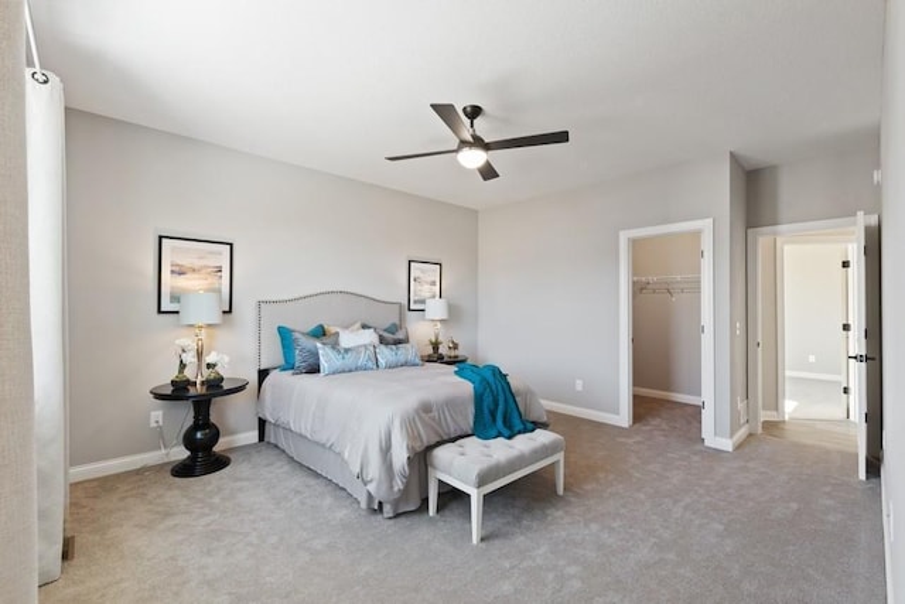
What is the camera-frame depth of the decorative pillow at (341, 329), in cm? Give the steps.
Opposite edges: (325, 330), (363, 326)
True size parallel to the image plane ≈ 38.5 cm
Apparent size = sqrt((363 - 325)^2 + (330 - 326)^2) = 38 px
Focal length ≈ 440 px
Distance = focal length * true size / apparent size = 440 * 38.5 / 38 = 445.8 cm
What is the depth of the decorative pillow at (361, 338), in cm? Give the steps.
Opposite edges: (338, 339), (378, 337)
True size parallel to the image plane ≈ 38.7 cm
Apparent size = sqrt((378 - 338)^2 + (339 - 337)^2) = 40 px
Distance = focal length * true size / apparent size = 440 * 38.7 / 40 = 425.7 cm
